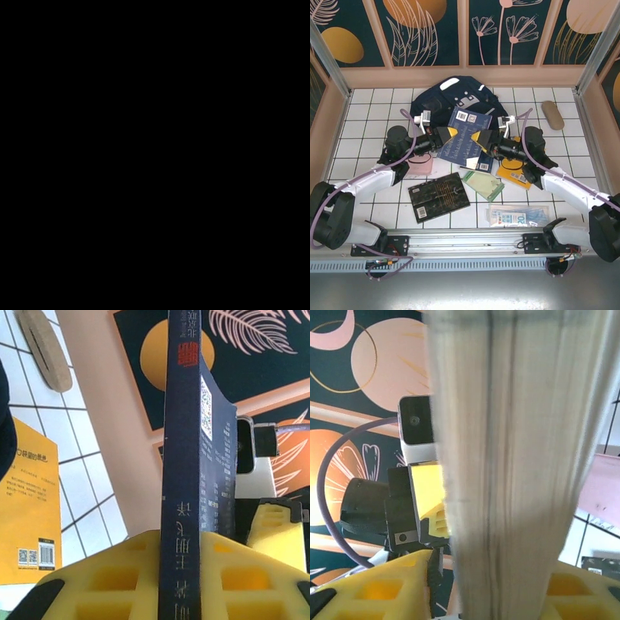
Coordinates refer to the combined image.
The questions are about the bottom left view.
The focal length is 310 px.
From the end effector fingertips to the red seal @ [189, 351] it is 5.8 cm.
